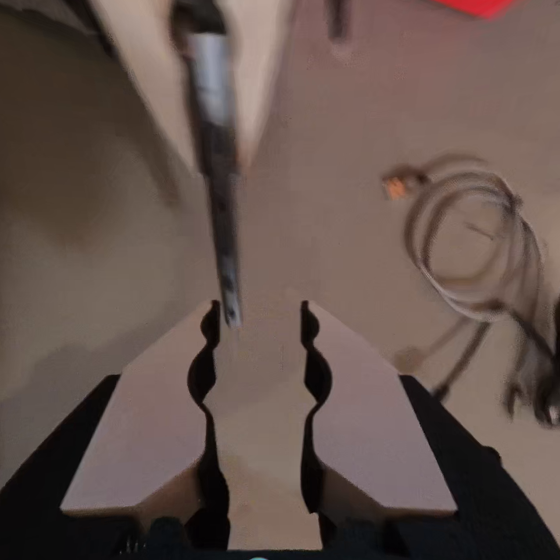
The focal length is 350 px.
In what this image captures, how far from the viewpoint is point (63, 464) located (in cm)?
6.4

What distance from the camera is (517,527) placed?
5.6 cm

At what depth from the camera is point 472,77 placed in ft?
1.074

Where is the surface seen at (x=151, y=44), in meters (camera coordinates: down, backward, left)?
(-0.071, -0.121, 0.041)

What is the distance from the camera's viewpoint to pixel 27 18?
22.7 cm

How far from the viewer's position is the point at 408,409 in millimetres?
81

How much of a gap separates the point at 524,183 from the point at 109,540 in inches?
15.28

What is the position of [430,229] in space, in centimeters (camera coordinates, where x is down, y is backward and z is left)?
(-3.6, -29.9, -11.8)

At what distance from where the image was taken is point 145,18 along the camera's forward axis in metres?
0.121

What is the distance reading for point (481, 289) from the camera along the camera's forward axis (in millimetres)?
308

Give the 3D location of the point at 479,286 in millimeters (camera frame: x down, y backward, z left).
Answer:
(10, -308, -165)

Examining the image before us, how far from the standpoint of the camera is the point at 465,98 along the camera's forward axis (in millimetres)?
323

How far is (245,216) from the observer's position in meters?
0.253

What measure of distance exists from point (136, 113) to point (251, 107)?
0.471 feet

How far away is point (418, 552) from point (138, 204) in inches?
9.10
